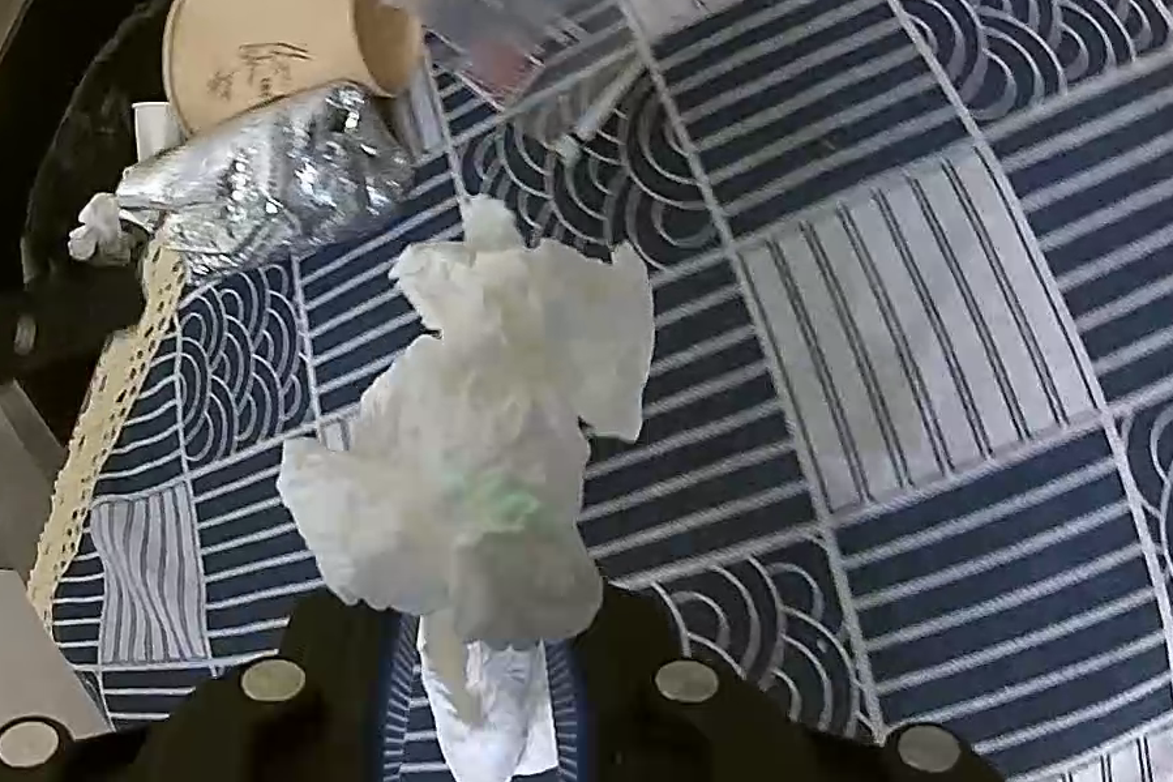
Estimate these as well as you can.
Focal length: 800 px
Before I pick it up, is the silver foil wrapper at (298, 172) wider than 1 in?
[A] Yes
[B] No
[A]

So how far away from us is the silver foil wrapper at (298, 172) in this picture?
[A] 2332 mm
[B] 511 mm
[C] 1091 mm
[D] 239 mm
[D]

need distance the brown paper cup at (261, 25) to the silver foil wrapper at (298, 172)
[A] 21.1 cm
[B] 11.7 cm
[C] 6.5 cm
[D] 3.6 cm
[C]

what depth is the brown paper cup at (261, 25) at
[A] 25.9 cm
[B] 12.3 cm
[A]

